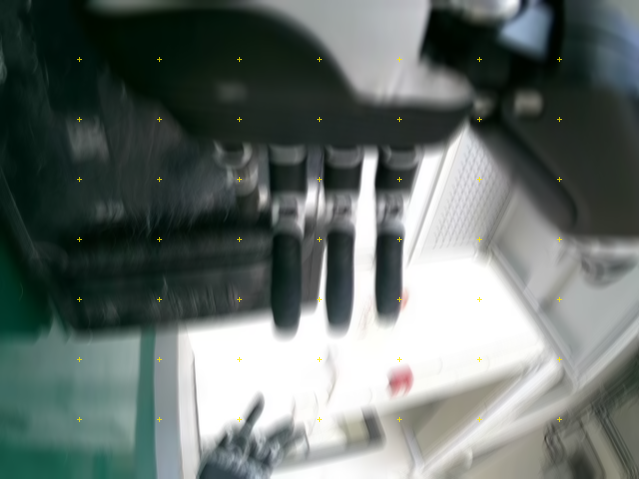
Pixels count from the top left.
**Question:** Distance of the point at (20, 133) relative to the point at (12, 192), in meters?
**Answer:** 0.050 m

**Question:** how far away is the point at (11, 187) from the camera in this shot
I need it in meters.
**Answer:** 0.216 m

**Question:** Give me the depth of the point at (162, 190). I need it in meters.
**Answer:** 0.257 m

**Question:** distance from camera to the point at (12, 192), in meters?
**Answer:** 0.219 m

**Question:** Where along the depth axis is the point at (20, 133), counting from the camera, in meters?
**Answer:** 0.198 m

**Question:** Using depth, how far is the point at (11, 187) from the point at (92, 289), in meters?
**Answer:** 0.097 m

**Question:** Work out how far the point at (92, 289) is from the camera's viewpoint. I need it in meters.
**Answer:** 0.245 m

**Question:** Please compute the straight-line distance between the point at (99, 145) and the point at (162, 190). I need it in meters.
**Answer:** 0.055 m

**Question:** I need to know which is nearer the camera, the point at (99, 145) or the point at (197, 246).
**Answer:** the point at (99, 145)

